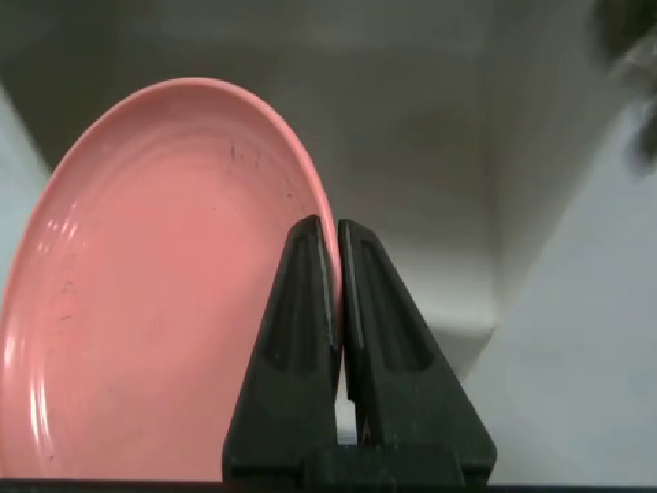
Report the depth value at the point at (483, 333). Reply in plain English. From the lens, the point at (483, 333) is about 39.8 centimetres away.
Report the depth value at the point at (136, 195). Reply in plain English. From the lens, the point at (136, 195) is about 17.2 centimetres away.
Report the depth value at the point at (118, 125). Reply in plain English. From the lens, the point at (118, 125) is about 16.4 centimetres away.
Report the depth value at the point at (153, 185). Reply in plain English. From the lens, the point at (153, 185) is about 16.8 centimetres away.
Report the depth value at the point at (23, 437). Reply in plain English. From the lens, the point at (23, 437) is about 16.6 centimetres away.
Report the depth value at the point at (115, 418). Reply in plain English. From the lens, the point at (115, 418) is about 16.5 centimetres away.
